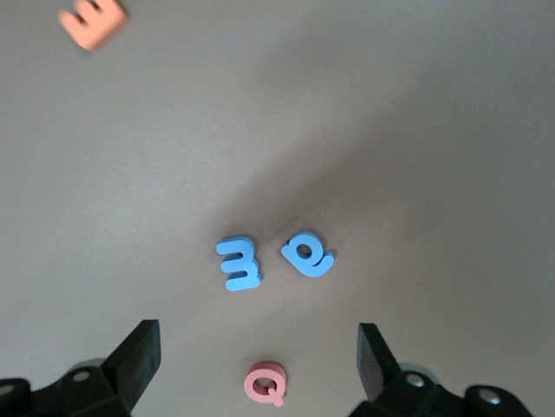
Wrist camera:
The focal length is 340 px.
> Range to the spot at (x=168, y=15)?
The photo places the spot at (x=168, y=15) at a depth of 19.3 centimetres.
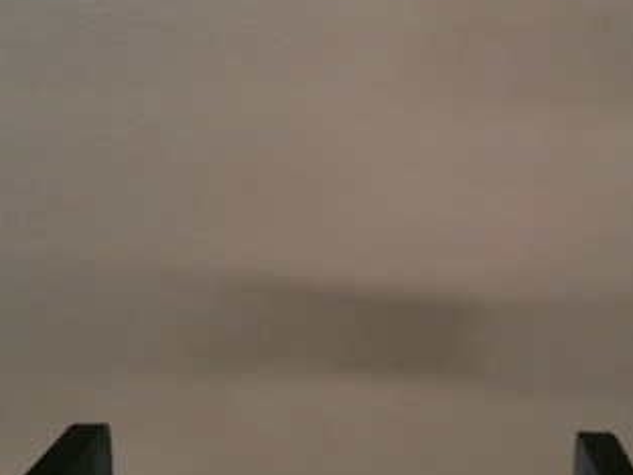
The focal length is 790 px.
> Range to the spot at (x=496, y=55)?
The photo places the spot at (x=496, y=55) at a depth of 19.9 centimetres.
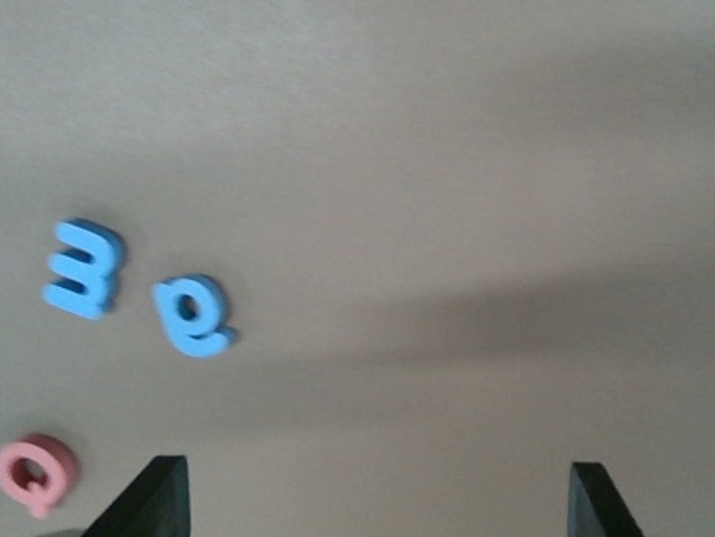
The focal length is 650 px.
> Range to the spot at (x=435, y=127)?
The photo places the spot at (x=435, y=127) at a depth of 22.9 centimetres.
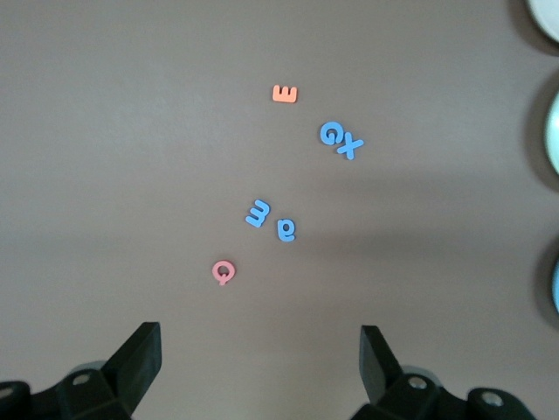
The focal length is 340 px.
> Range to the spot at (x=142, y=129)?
The photo places the spot at (x=142, y=129) at a depth of 47.7 centimetres.
